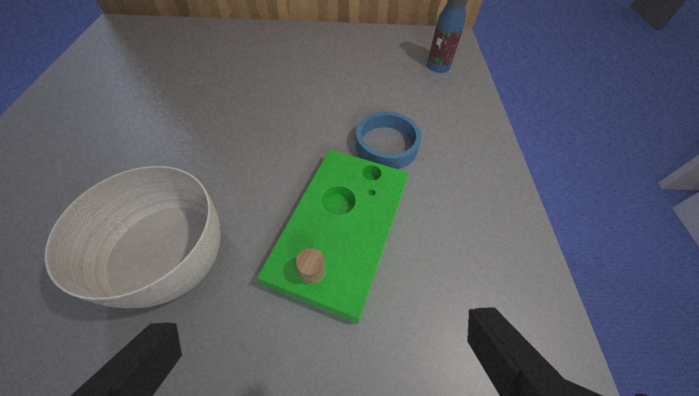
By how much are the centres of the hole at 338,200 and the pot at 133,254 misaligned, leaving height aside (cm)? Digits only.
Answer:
19.8
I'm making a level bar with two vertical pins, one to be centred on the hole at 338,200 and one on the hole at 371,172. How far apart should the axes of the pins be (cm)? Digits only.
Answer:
5.9
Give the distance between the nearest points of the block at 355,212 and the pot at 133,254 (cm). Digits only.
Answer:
4.9
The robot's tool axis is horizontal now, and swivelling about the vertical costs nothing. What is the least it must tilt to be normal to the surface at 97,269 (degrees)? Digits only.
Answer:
20
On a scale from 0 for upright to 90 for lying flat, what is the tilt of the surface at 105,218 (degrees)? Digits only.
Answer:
11
